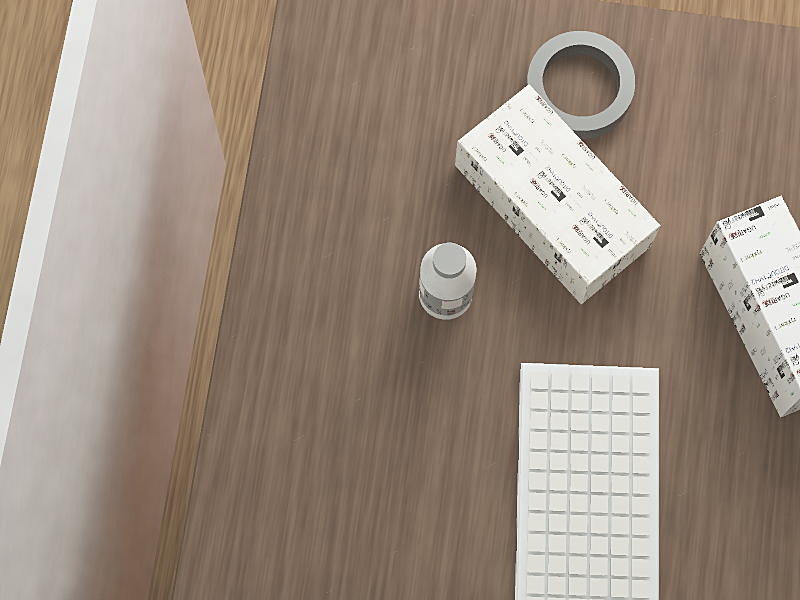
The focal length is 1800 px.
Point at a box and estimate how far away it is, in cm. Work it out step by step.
Pixel: (555, 194)
Endpoints: (487, 118), (623, 268)
Apparent size = √((623 − 487)² + (268 − 118)²) = 202 px
True size ≈ 19.1 cm
Depth = focal length × true size / apparent size = 1800 × 19.1 / 202 = 170.2 cm
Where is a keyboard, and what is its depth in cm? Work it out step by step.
Pixel: (587, 483)
Endpoints: (518, 481), (658, 481)
Apparent size = 658 − 518 = 140 px
True size ≈ 12.9 cm
Depth = focal length × true size / apparent size = 1800 × 12.9 / 140 = 165.9 cm
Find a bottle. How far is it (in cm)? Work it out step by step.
Pixel: (447, 281)
Endpoints: (420, 279), (474, 283)
Apparent size = √((474 − 420)² + (283 − 279)²) = 54 px
True size ≈ 4.9 cm
Depth = focal length × true size / apparent size = 1800 × 4.9 / 54 = 163.3 cm
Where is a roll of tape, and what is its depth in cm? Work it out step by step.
Pixel: (599, 52)
Endpoints: (547, 41), (624, 116)
Apparent size = √((624 − 547)² + (116 − 41)²) = 107 px
True size ≈ 10.7 cm
Depth = focal length × true size / apparent size = 1800 × 10.7 / 107 = 180.0 cm
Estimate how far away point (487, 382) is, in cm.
169.4
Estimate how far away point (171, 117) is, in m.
1.99
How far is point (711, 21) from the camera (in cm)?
179.8
